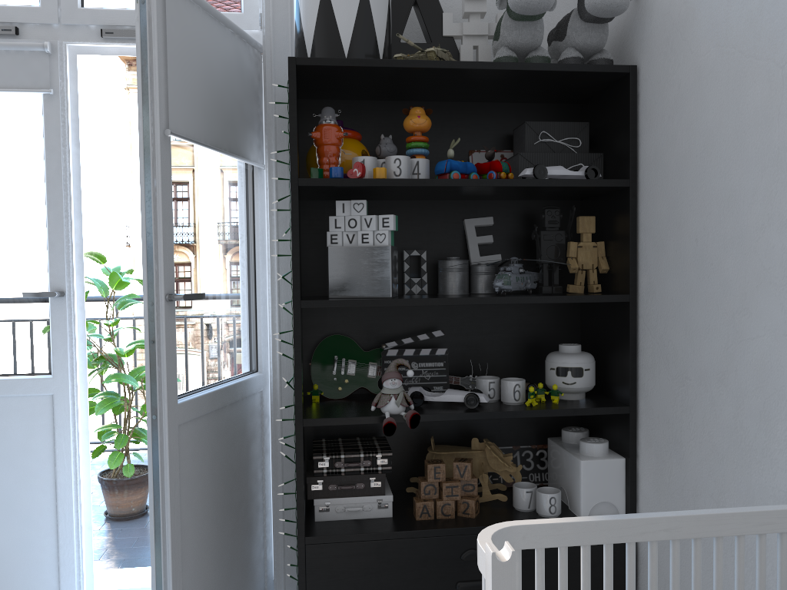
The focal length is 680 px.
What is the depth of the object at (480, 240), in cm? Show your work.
Edges: (478, 217), (485, 263)
Physical size ≈ 14.0 cm
Size in the image = √((485 − 478)² + (263 − 217)²) = 47 px
Depth = focal length × physical size / size in the image = 680 × 14.0 / 47 = 202.6 cm
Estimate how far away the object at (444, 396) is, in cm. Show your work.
Edges: (409, 395), (488, 400)
Physical size ≈ 21.9 cm
Size in the image = √((488 − 409)² + (400 − 395)²) = 79 px
Depth = focal length × physical size / size in the image = 680 × 21.9 / 79 = 188.5 cm
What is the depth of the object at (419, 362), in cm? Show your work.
Edges: (381, 360), (448, 360)
Physical size ≈ 19.9 cm
Size in the image = 448 − 381 = 67 px
Depth = focal length × physical size / size in the image = 680 × 19.9 / 67 = 202.0 cm
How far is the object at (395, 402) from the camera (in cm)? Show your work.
Edges: (400, 358), (410, 428)
Physical size ≈ 18.2 cm
Size in the image = √((410 − 400)² + (428 − 358)²) = 71 px
Depth = focal length × physical size / size in the image = 680 × 18.2 / 71 = 174.3 cm
